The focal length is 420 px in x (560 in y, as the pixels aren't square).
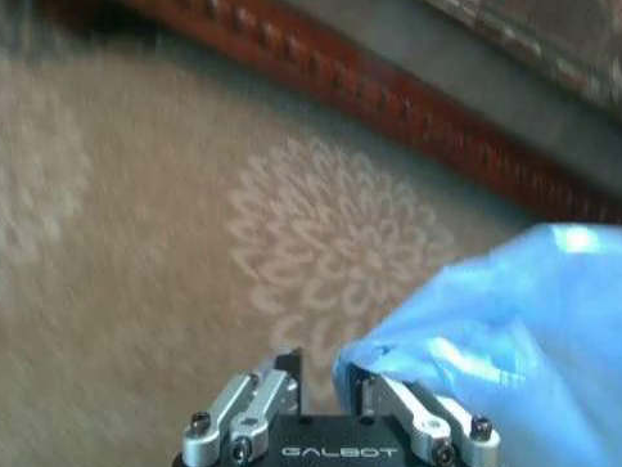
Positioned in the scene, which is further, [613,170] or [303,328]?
[613,170]

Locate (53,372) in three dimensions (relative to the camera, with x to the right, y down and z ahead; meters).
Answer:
(-0.219, 0.088, 0.350)

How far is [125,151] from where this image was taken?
1.765ft

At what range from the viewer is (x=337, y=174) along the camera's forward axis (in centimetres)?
72.2

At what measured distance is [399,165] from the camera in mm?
840

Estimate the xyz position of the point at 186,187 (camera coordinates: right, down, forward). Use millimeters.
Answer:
(-164, -46, 549)

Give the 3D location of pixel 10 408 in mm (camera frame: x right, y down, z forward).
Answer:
(-234, 102, 321)

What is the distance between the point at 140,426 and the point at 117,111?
0.357 meters

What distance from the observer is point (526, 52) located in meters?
0.565

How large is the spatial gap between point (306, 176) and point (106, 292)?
350 millimetres

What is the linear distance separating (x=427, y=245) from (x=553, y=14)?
1.022 feet

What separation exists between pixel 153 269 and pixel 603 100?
632mm

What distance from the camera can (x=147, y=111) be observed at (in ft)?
1.980

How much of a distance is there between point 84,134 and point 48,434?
305mm

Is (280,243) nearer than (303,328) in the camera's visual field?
No

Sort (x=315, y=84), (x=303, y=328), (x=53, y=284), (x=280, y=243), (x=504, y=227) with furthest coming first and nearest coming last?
(x=504, y=227)
(x=315, y=84)
(x=280, y=243)
(x=303, y=328)
(x=53, y=284)

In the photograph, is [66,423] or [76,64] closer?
[66,423]

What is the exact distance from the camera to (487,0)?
0.523 meters

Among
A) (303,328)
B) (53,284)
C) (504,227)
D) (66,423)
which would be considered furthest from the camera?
(504,227)

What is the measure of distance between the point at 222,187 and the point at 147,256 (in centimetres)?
14.9

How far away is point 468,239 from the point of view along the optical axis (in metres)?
0.785

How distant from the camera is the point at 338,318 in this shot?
0.529 meters

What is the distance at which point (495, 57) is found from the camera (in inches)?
25.49
